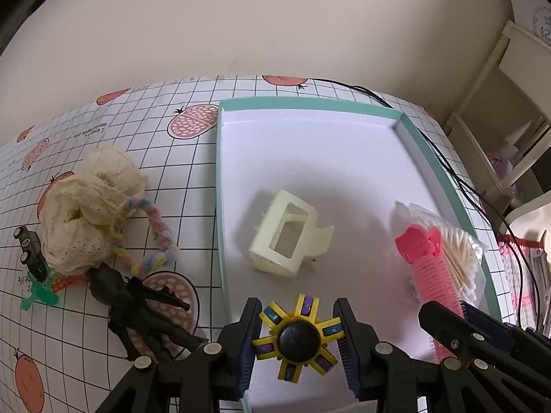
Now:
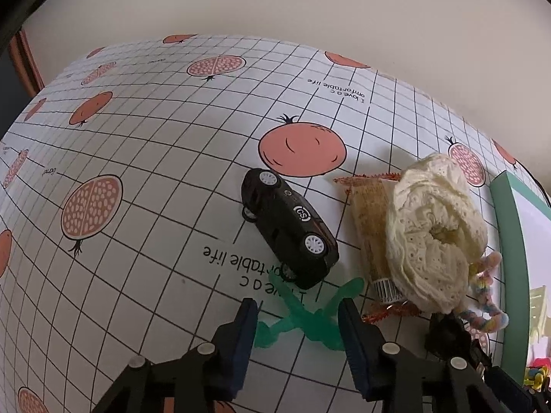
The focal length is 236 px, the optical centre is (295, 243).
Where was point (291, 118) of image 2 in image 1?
[54, 177]
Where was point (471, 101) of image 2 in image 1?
[237, 55]
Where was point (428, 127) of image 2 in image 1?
[156, 113]
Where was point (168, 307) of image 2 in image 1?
[13, 314]
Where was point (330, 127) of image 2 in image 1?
[71, 169]
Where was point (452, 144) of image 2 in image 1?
[180, 113]
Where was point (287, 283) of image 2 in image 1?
[40, 283]
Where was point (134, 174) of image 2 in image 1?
[0, 251]
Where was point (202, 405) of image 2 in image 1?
on the gripper
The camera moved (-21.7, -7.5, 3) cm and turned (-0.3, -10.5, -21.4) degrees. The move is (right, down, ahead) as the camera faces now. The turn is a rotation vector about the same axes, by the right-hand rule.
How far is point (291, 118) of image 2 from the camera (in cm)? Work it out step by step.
Match in image 1: (54, 177)
Lens distortion: too large to triangulate
Estimated depth ≈ 18.7 cm
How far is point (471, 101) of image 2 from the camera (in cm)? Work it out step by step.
Match in image 1: (237, 55)
Lens distortion: too large to triangulate
Estimated depth ≈ 25.5 cm
